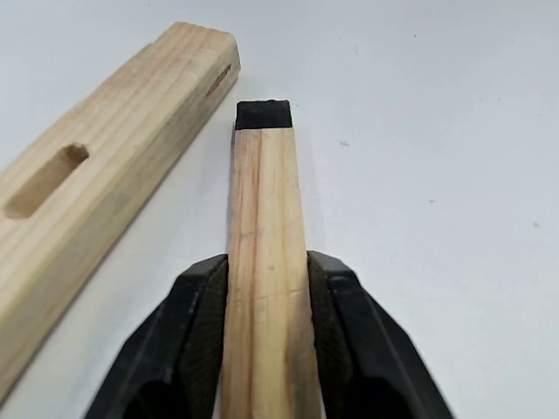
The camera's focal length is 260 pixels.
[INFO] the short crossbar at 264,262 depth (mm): 92
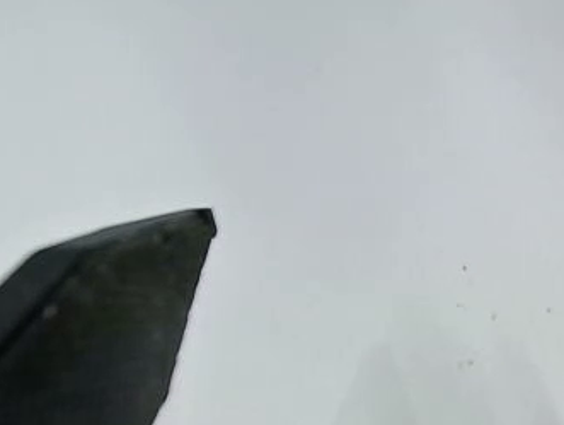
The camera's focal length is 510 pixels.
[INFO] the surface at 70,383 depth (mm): 70
